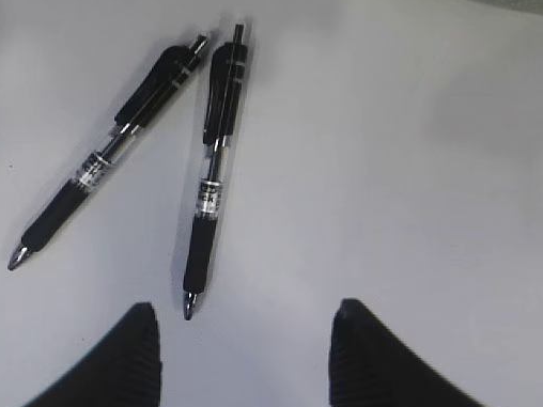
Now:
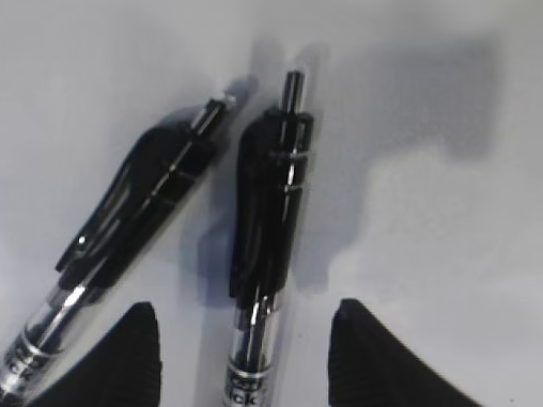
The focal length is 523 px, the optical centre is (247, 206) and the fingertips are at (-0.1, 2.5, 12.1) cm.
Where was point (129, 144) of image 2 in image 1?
[157, 56]
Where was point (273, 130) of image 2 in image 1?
[228, 49]
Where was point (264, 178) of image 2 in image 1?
[223, 74]
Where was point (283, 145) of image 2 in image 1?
[233, 57]
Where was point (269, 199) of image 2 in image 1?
[225, 84]
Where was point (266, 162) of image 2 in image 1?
[224, 66]
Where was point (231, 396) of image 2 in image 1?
[200, 198]
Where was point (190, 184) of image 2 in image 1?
[188, 76]
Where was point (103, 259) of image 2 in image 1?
[141, 110]
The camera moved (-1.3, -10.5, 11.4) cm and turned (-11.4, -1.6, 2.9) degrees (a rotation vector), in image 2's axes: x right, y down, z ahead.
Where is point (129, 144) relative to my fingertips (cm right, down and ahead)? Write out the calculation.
In image 1: (157, 56)
Lens distortion: small
With the camera's turn undone = (157, 56) rotated by (11.4, 1.6, -2.9) degrees = (155, -59)
Parallax in y = -59 - 144 = -203 px
Pixels from centre = -59 - 206 = -265 px
Depth = (focal length × move down - pixels from centre × move ahead) / parallax = (523 × (-10.5) - (-265) × 11.4) / (-203) = (-5491.5 - (-3021)) / (-203) = -2470.5 / (-203) = 12.2 cm
Right of the camera = (x - centre x) × depth / focal length = (129 - 247) × 12.2 / 523 = -2.8 cm
Down from the camera = (y - centre y) × depth / focal length = (144 - 206) × 12.2 / 523 = -1.4 cm
Offset = (right, down, depth) - fingertips = (-2.8, -1.4, 12.2) - (-0.1, 2.5, 12.1) = (-2.7, -3.9, 0.1) cm
Between the fingers? no
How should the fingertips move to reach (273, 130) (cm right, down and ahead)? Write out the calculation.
In image 1: (228, 49)
Lens distortion: small
With the camera's turn undone = (228, 49) rotated by (11.4, 1.6, -2.9) degrees = (230, -72)
Parallax in y = -72 - 130 = -202 px
Pixels from centre = -72 - 206 = -278 px
Depth = (focal length × move down - pixels from centre × move ahead) / parallax = (523 × (-10.5) - (-278) × 11.4) / (-202) = (-5491.5 - (-3169.2)) / (-202) = -2322.3 / (-202) = 11.5 cm
Right of the camera = (x - centre x) × depth / focal length = (273 - 247) × 11.5 / 523 = 0.6 cm
Down from the camera = (y - centre y) × depth / focal length = (130 - 206) × 11.5 / 523 = -1.7 cm
Offset = (right, down, depth) - fingertips = (0.6, -1.7, 11.5) - (-0.1, 2.5, 12.1) = (0.7, -4.2, -0.6) cm
Between the fingers? no
